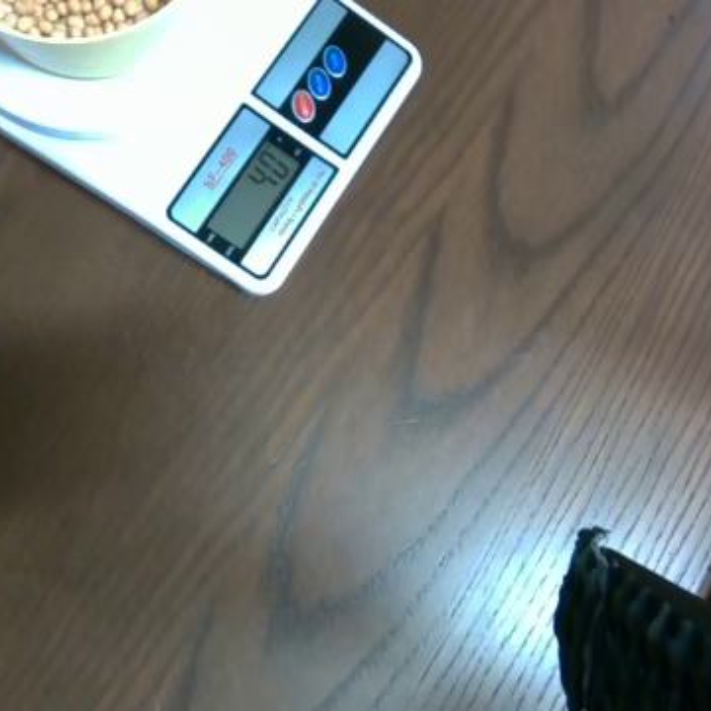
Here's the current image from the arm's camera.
the scale at <218, 141> left-right offset: 0.022 m left
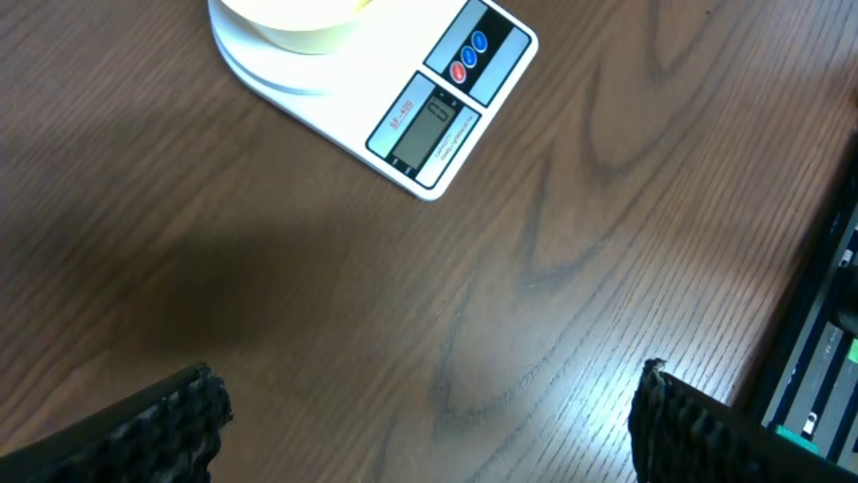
the blue button at <477, 38> left-right offset: 0.033 m right
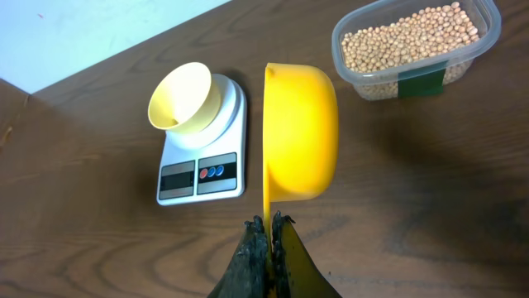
the bright yellow scoop at <300, 112> left-right offset: 0.014 m right
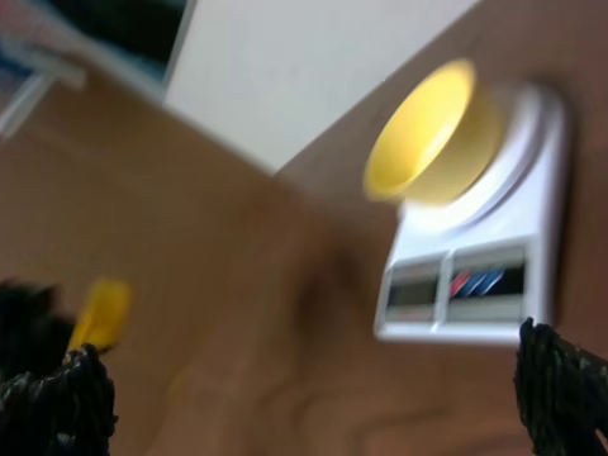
the pale yellow bowl at <412, 152> left-right offset: 0.100 m right
